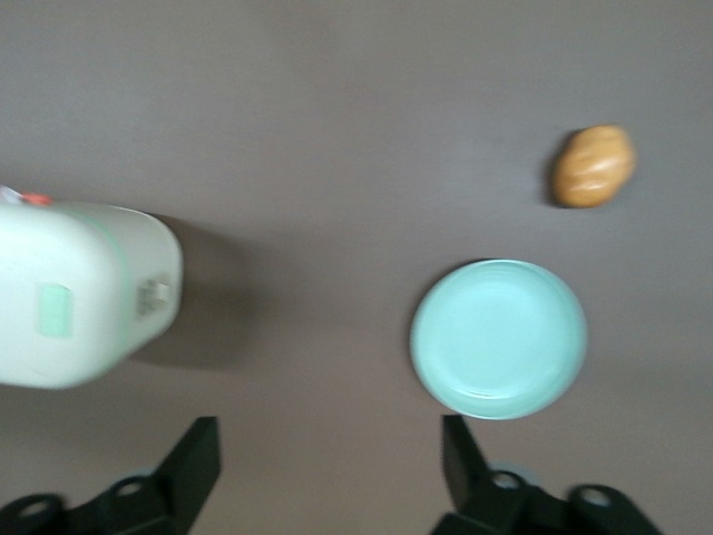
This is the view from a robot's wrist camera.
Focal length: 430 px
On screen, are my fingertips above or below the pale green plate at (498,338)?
Below
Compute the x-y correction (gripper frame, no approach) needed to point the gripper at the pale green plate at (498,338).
Right 17.5 cm / down 7.9 cm
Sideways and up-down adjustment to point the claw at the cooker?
Left 22.8 cm / up 0.4 cm
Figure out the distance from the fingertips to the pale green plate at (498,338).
41.0 cm
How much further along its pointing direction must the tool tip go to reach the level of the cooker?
20.2 cm
